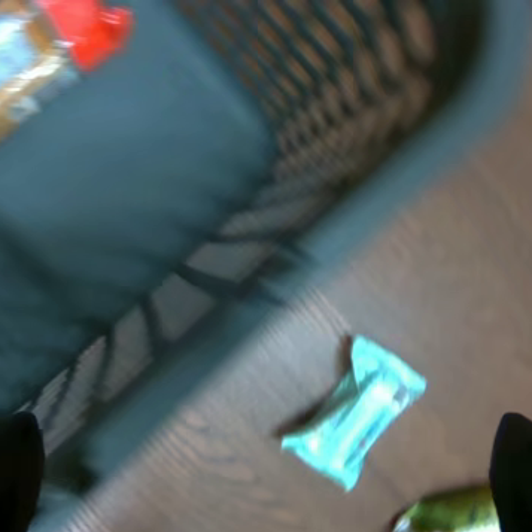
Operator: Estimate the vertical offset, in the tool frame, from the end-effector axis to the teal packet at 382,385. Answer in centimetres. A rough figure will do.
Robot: Down by 22 centimetres
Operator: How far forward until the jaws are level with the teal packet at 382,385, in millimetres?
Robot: About 280 millimetres
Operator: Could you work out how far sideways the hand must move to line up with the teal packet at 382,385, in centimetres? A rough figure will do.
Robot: Right by 11 centimetres
